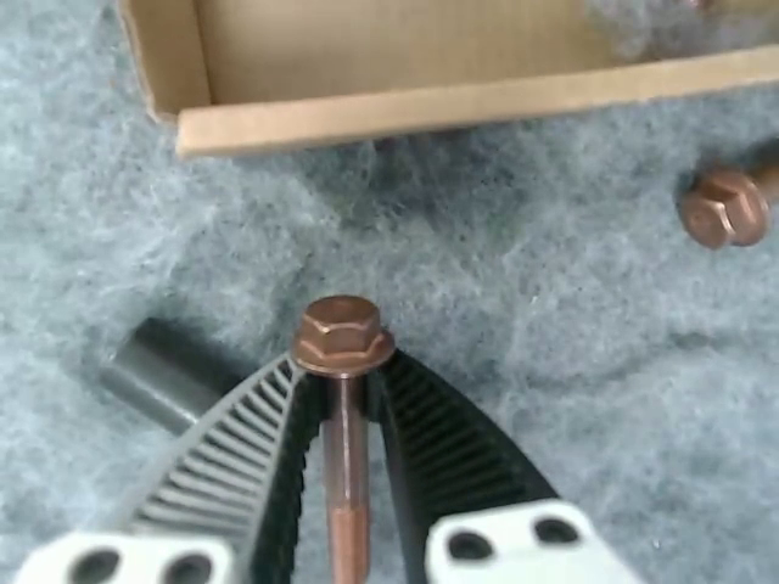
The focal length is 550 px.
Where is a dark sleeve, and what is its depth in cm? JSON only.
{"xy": [155, 372], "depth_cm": 11.7}
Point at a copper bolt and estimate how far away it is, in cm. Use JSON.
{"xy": [347, 426], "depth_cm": 11.3}
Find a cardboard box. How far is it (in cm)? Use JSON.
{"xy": [401, 108], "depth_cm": 7.8}
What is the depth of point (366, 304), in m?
0.107
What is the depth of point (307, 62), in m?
0.114
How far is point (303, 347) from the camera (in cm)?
10.8
